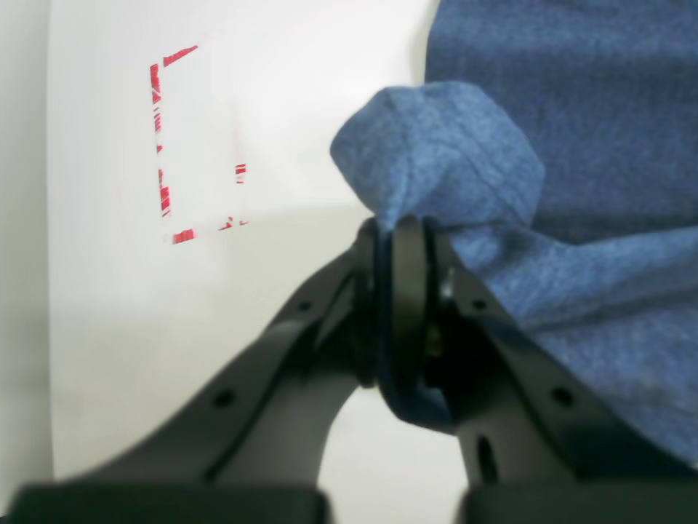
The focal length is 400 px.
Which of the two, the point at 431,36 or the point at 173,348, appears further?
the point at 173,348

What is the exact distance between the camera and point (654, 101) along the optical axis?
0.16 metres

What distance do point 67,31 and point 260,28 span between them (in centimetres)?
30.1

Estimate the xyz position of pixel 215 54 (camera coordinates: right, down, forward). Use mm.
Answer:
(-103, -163, 327)

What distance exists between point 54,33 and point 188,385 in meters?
0.45

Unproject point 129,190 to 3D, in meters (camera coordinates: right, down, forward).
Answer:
(-0.186, -0.061, 0.364)

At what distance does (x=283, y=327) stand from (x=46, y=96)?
1.788ft

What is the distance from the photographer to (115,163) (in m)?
0.38

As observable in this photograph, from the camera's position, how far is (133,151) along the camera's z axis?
1.208 ft

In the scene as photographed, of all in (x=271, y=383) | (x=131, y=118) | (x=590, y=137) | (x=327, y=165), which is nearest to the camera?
(x=271, y=383)

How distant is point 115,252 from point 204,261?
11.0 centimetres

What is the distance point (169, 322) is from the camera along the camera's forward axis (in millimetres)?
317

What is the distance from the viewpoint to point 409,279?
9.2 centimetres

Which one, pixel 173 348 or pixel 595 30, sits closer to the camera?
pixel 595 30

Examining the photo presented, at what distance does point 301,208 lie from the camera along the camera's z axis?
0.862ft

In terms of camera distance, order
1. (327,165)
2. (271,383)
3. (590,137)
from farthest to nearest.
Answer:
1. (327,165)
2. (590,137)
3. (271,383)

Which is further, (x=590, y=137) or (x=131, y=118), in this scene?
(x=131, y=118)

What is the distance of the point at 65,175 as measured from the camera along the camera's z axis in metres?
0.42

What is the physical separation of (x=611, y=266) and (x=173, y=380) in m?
0.29

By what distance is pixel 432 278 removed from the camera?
94mm

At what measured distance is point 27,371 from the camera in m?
0.43

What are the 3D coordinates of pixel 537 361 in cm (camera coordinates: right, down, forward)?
(3.4, 1.8, 6.7)

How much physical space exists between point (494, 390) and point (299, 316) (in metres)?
0.04
